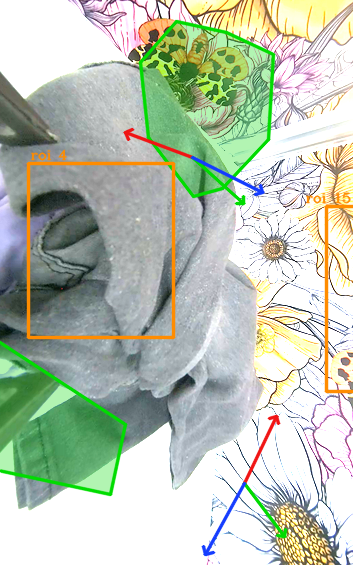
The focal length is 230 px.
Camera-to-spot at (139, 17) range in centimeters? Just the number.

23.1

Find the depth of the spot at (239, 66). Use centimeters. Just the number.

27.8

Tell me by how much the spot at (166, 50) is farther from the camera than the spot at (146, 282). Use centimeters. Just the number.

16.4

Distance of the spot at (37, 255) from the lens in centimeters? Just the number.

11.0

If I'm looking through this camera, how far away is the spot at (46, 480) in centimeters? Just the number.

17.9

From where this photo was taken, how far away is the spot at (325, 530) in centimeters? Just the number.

35.7

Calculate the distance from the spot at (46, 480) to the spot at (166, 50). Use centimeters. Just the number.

45.2

